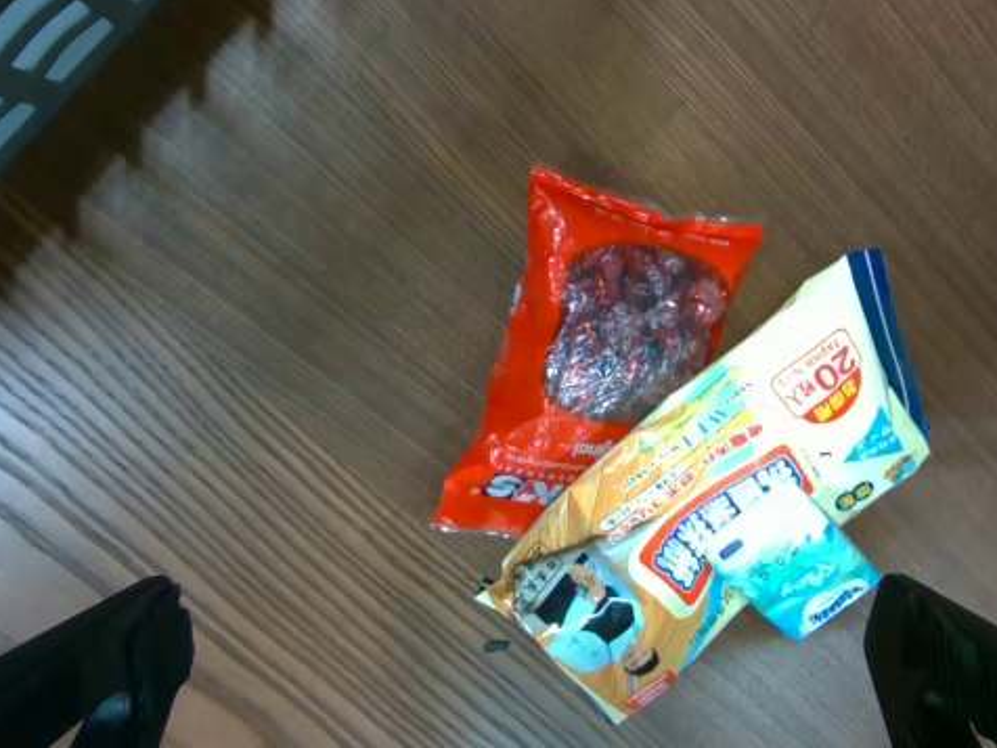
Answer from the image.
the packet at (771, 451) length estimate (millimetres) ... 204
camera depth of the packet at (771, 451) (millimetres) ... 288
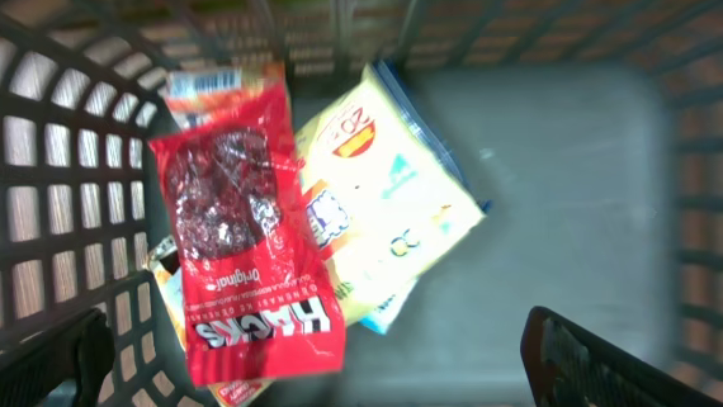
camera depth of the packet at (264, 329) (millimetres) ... 233
